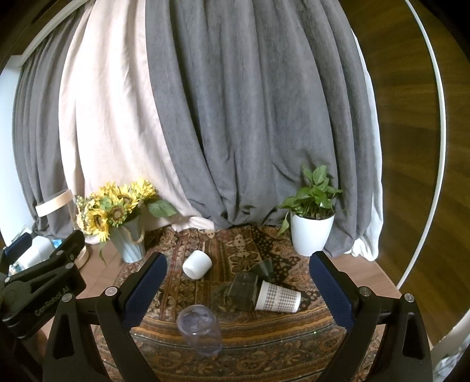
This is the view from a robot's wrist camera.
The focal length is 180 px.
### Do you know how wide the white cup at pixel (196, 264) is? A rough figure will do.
My estimate is 7 centimeters.

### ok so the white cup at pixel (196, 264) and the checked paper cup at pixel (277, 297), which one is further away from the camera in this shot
The white cup lies farther out.

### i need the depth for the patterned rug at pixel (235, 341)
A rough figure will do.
About 29 centimeters.

